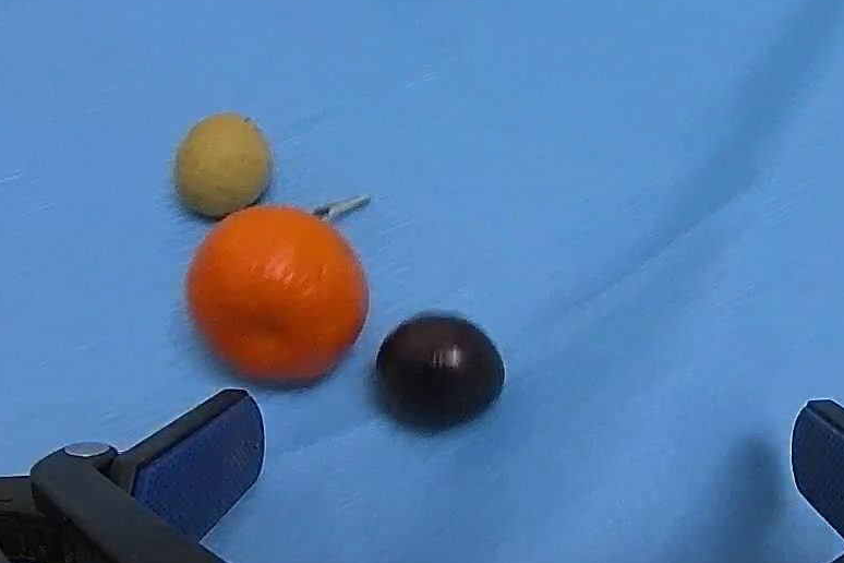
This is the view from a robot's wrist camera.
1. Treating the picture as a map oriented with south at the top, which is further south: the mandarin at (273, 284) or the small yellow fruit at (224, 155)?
the small yellow fruit
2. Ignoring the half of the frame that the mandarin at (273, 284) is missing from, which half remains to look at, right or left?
left
